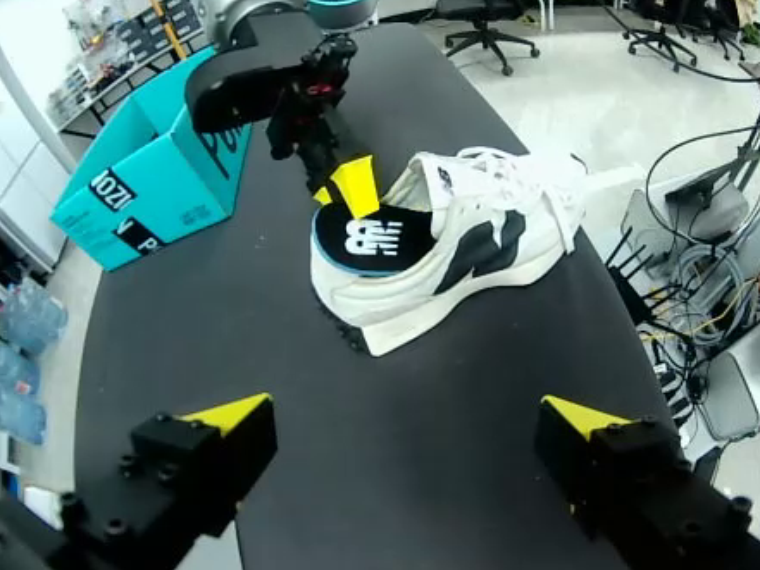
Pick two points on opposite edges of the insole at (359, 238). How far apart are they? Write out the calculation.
Actual size: about 8.7 cm
Edge pixels: (316, 236), (433, 244)
Apparent size = sqrt((433 - 316)^2 + (244 - 236)^2) = 117 px
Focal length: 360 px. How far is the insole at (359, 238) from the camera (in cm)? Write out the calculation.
Distance = focal length * actual size / apparent size = 360 * 8.7 / 117 = 26.8 cm
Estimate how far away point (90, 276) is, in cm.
172.6
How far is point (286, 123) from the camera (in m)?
0.262
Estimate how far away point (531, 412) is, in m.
0.265
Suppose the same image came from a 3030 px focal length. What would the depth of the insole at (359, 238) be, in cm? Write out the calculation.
Distance = focal length * actual size / apparent size = 3030 * 8.7 / 117 = 225.3 cm
